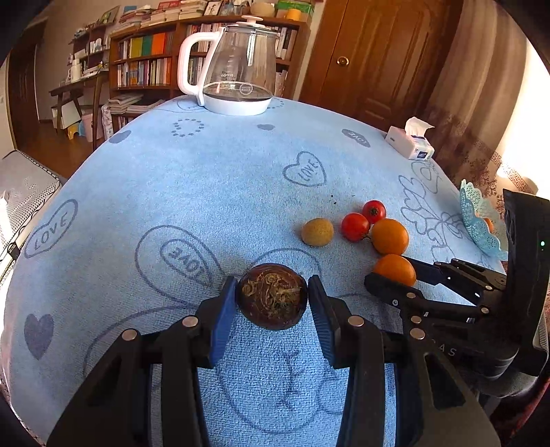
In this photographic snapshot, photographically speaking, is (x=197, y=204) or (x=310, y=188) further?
(x=310, y=188)

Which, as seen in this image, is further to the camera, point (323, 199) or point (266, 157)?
point (266, 157)

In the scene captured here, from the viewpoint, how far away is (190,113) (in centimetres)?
31.7

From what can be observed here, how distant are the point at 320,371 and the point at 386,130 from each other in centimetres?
151.9

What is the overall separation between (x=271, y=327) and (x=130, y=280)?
103mm

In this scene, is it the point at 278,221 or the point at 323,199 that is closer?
the point at 278,221

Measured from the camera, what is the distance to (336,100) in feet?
3.867

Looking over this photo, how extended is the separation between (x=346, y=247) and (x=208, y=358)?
16.6cm

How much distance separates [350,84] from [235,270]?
4.692 ft

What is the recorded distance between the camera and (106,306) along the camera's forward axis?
10.3 cm

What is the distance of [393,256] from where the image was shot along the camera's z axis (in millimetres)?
162

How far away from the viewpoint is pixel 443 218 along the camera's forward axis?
0.287m

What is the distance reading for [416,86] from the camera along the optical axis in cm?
91.5

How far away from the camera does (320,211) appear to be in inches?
8.70

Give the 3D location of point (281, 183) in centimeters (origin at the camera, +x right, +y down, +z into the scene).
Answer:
(1.0, -4.9, 23.9)

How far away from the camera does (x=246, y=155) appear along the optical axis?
0.261 m

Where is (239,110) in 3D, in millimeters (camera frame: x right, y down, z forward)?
(-62, -218, 351)
